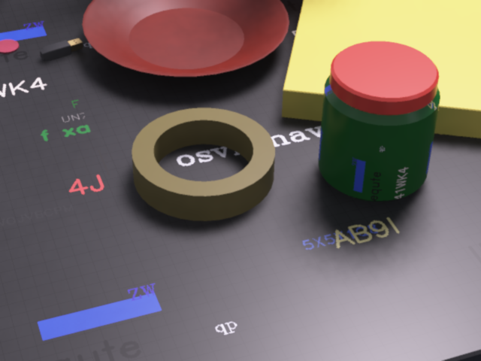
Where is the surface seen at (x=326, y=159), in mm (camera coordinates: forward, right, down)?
(772, 65, -16)

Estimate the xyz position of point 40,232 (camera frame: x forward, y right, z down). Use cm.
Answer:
(74.2, -14.5, 3.8)

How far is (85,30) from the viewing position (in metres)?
0.911

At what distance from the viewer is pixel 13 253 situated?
72.4 centimetres

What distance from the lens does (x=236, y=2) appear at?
977mm

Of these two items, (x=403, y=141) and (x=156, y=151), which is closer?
(x=403, y=141)

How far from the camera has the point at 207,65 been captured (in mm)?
906

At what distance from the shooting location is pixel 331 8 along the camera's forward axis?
0.938 meters

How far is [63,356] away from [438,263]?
267 mm

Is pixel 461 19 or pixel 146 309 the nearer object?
pixel 146 309

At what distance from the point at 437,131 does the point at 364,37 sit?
0.386ft

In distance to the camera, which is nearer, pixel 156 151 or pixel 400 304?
pixel 400 304

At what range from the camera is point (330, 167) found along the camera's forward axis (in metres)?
0.770

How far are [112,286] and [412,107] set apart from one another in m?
0.243

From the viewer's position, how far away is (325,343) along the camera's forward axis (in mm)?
665

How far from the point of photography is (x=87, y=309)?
0.684 metres

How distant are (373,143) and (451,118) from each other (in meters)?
0.124
